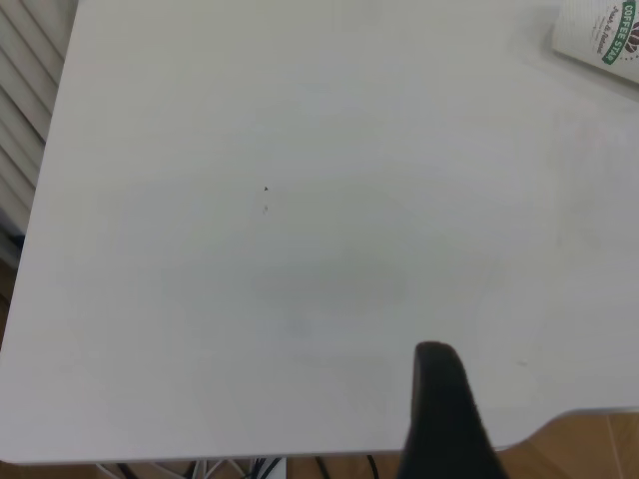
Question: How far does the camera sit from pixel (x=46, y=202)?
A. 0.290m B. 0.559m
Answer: B

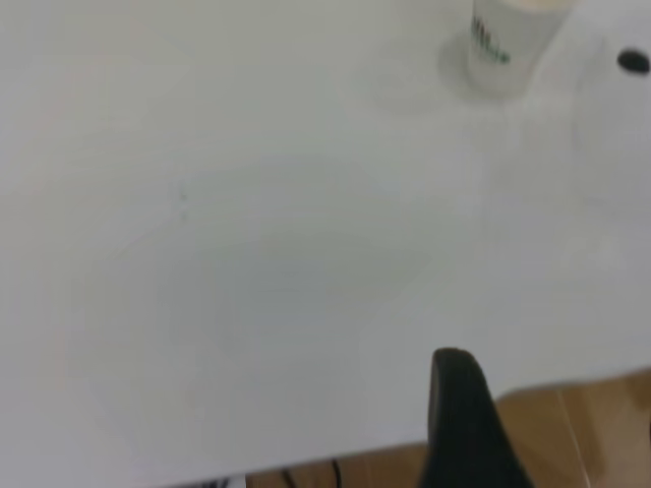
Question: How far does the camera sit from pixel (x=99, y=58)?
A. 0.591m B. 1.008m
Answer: A

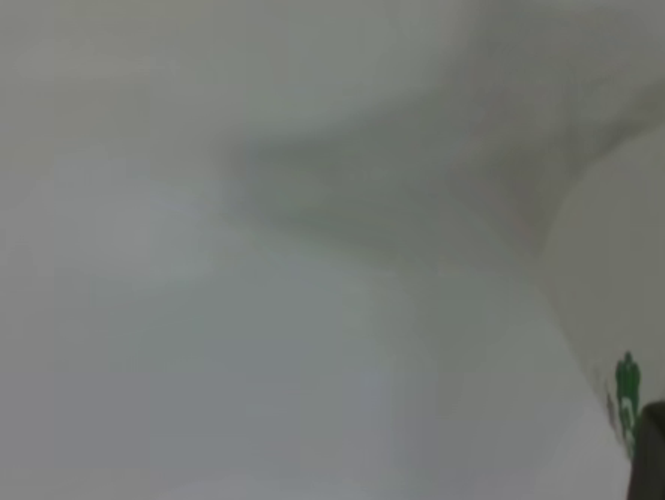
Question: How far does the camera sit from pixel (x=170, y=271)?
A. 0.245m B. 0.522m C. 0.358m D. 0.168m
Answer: A

